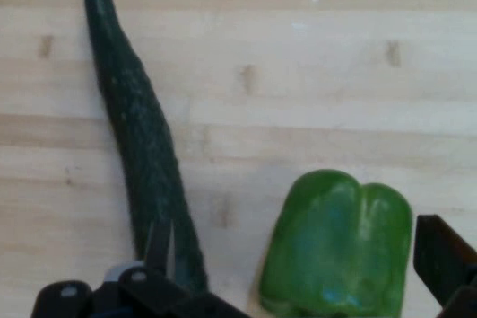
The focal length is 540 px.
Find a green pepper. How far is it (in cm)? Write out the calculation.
Pixel: (336, 265)
Edge pixels: (272, 238), (407, 256)
Size in pixels = √((407 − 272)² + (256 − 238)²) = 136 px
Real size ≈ 6.6 cm
Depth = focal length × real size ÷ size in pixels = 540 × 6.6 ÷ 136 = 26.2 cm
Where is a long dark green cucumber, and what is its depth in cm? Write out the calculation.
Pixel: (155, 189)
Edge pixels: (117, 141), (169, 127)
Size in pixels = √((169 − 117)² + (141 − 127)²) = 54 px
Real size ≈ 3.3 cm
Depth = focal length × real size ÷ size in pixels = 540 × 3.3 ÷ 54 = 33.0 cm
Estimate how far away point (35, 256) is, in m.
0.337
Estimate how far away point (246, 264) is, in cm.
31.7
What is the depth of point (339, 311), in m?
0.250
